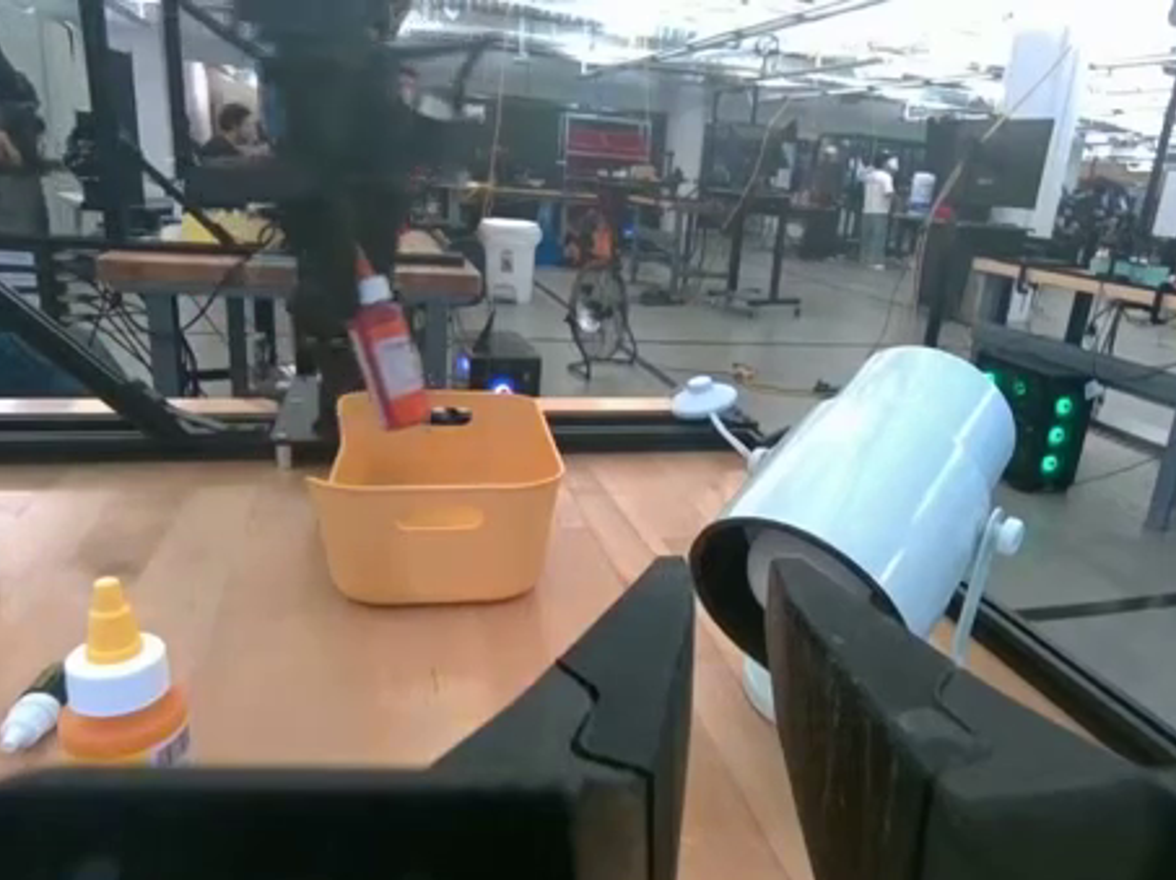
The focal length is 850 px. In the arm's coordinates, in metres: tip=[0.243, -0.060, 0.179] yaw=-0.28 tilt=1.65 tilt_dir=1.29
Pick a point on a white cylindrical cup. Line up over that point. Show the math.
White cylindrical cup: at (870, 507)
Where the gripper would land: below the picture
Gap right in the picture ≈ 0.082 m
Gap up in the picture ≈ 0.228 m
Picture right, in the arm's axes = (cos(yaw), sin(yaw)) = (cos(-0.28), sin(-0.28)) = (0.961, -0.276)
Picture up, in the arm's axes = (-sin(yaw), cos(yaw)) = (0.276, 0.961)
Move = gap right × picture right + gap up × picture up = 0.082 × (0.961, -0.276) + 0.228 × (0.276, 0.961) = (0.142, 0.196) m
Target = tip + move = (0.243, -0.060) + (0.142, 0.196) = (0.385, 0.136) m
Distance to move = √(0.142² + 0.196²) = 0.242 m
Already lined up (within 0.02 m)? 0.242 ≥ 0.02, so no
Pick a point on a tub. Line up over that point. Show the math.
Tub: at (440, 494)
Where the gripper would land: below the picture
Gap right in the picture ≈ -0.116 m
Gap up in the picture ≈ 0.325 m
Picture right, in the arm's axes = (cos(yaw), sin(yaw)) = (cos(-0.28), sin(-0.28)) = (0.961, -0.276)
Picture up, in the arm's axes = (-sin(yaw), cos(yaw)) = (0.276, 0.961)
Move = gap right × picture right + gap up × picture up = -0.116 × (0.961, -0.276) + 0.325 × (0.276, 0.961) = (-0.022, 0.344) m
Target = tip + move = (0.243, -0.060) + (-0.022, 0.344) = (0.221, 0.284) m
Distance to move = √((-0.022)² + 0.344²) = 0.345 m
Already lined up (within 0.02 m)? 0.345 ≥ 0.02, so no
